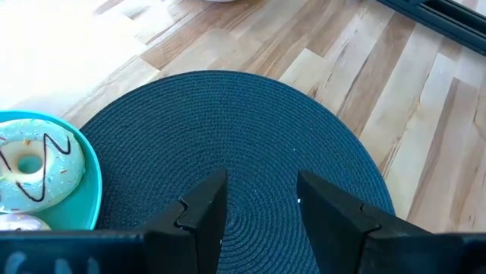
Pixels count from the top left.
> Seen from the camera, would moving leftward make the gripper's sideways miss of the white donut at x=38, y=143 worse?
no
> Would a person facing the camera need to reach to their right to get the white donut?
yes
